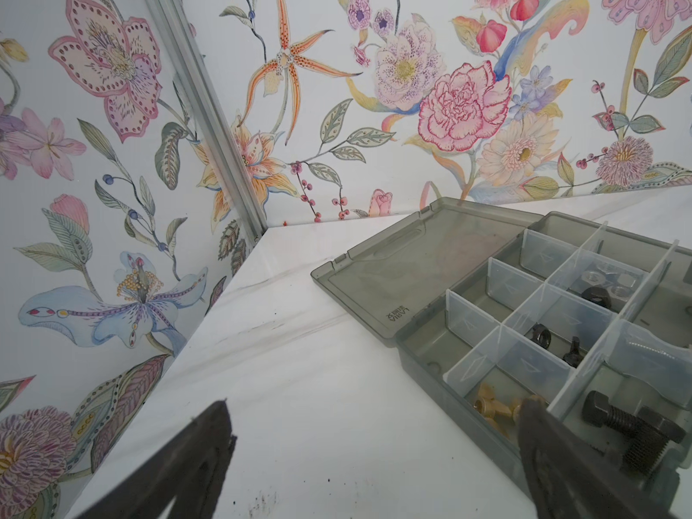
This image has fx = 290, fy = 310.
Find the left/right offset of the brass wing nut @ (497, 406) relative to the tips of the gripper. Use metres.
0.107 metres right, approximately.
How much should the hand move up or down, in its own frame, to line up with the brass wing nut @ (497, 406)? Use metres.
The gripper should go 0.137 metres down.
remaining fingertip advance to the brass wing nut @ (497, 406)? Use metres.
Roughly 0.107 metres ahead of the tips.
